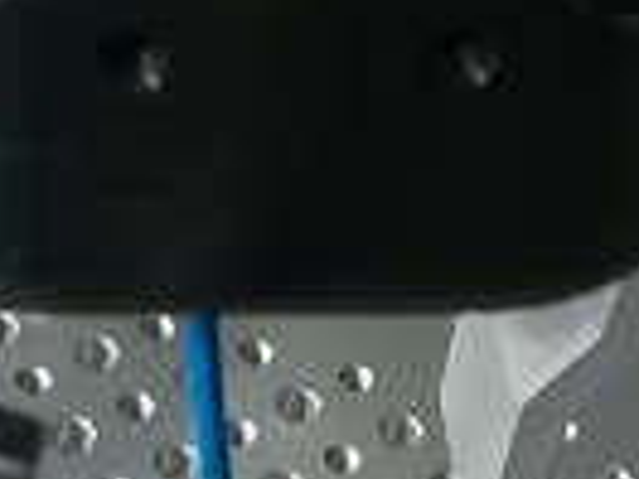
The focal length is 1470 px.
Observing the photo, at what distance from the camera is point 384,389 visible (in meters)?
0.288

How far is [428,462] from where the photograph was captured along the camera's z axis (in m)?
0.278

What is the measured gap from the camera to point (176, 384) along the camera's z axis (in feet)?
0.909

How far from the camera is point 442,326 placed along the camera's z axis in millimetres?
302

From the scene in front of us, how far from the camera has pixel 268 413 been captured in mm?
278
